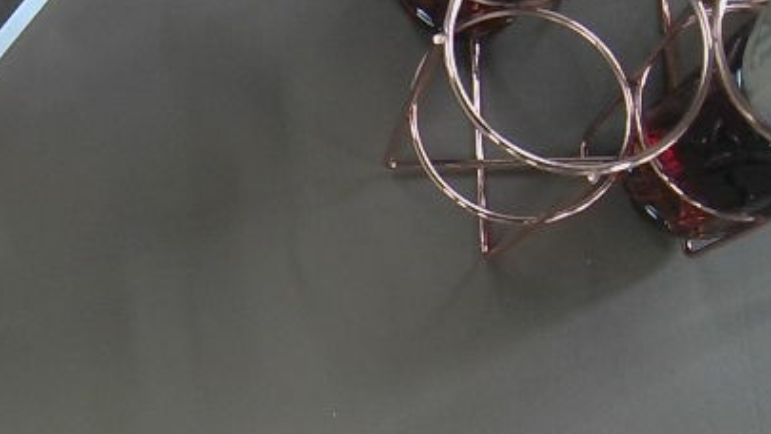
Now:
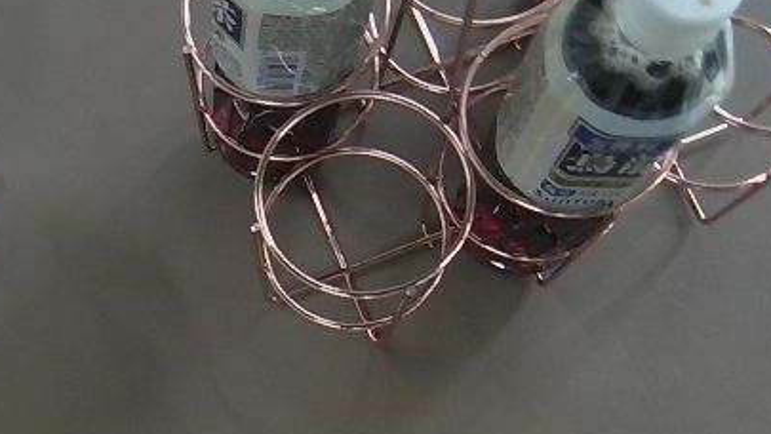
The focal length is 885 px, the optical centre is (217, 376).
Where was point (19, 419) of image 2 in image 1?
[63, 198]
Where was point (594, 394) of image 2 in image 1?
[699, 395]
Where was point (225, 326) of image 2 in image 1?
[325, 177]
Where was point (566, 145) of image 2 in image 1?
out of view
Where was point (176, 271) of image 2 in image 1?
[292, 97]
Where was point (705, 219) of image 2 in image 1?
out of view
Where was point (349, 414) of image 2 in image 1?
[426, 320]
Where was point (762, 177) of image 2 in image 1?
out of view
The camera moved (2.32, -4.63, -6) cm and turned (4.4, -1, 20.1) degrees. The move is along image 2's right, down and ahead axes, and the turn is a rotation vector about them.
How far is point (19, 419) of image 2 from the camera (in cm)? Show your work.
In image 1: (63, 198)
Lens distortion: small
Corrected for the turn = (63, 198) rotated by (-4.4, 1, -20.1) degrees = (41, 327)
Shift in y = 327 − 419 = -92 px
Pixels from centre = 327 − 376 = -49 px
Depth = (focal length × move down − pixels from centre × move ahead) / shift = (885 × (-4.63) − (-49) × (-6)) / (-92) = (-4097.55 − 294) / (-92) = -4391.55 / (-92) = 47.7 cm
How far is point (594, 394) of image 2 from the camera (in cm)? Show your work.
In image 1: (699, 395)
Lens distortion: small
Corrected for the turn = (699, 395) rotated by (-4.4, 1, -20.1) degrees = (706, 291)
Shift in x = 706 − 594 = 112 px
Pixels from centre = 706 − 217 = 489 px
Depth = (focal length × move right − pixels from centre × move ahead) / shift = (885 × 2.32 − 489 × (-6)) / 112 = (2053.2 − (-2934)) / 112 = 4987.2 / 112 = 44.5 cm
